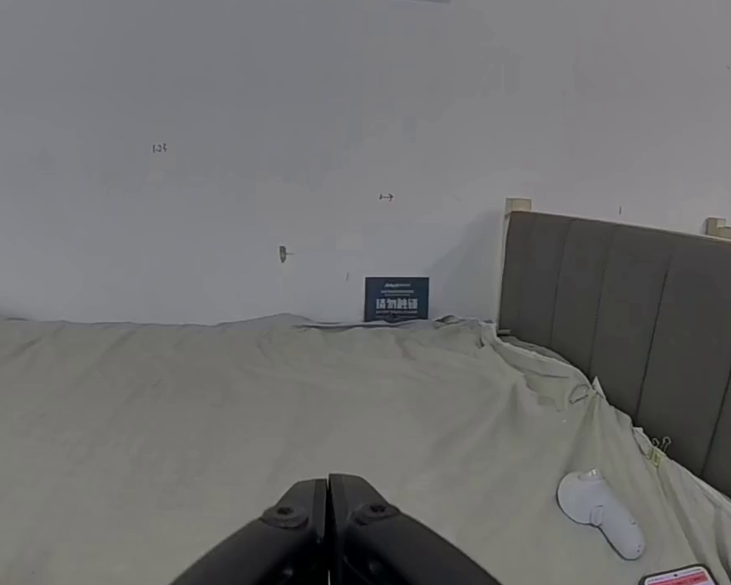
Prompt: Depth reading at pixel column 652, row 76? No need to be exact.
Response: Around 123 centimetres

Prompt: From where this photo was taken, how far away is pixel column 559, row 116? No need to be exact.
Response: Around 123 centimetres

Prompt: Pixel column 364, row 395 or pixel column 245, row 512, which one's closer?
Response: Pixel column 245, row 512

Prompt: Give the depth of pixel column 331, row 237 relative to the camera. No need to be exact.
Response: Around 123 centimetres

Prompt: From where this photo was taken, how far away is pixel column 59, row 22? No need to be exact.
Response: Around 101 centimetres

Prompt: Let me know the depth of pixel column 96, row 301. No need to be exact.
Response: Around 119 centimetres

